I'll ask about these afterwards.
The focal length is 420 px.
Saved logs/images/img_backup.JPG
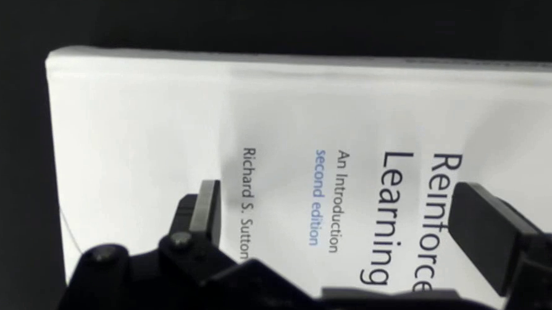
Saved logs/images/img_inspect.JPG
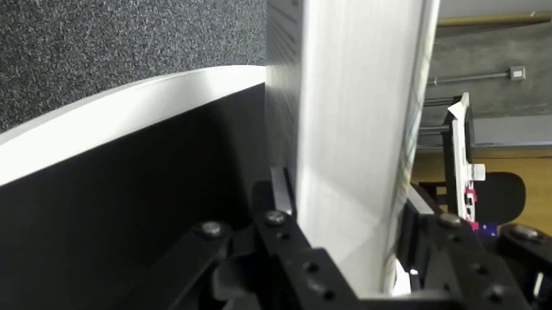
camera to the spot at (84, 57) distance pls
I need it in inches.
41.0
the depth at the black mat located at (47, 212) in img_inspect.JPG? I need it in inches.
7.4
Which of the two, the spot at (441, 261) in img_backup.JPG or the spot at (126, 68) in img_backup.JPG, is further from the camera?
spot at (441, 261) in img_backup.JPG
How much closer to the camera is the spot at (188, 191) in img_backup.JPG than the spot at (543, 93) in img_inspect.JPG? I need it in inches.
109.3
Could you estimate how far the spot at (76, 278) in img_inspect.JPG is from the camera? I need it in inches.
7.9
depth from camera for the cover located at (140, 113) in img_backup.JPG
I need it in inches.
6.7
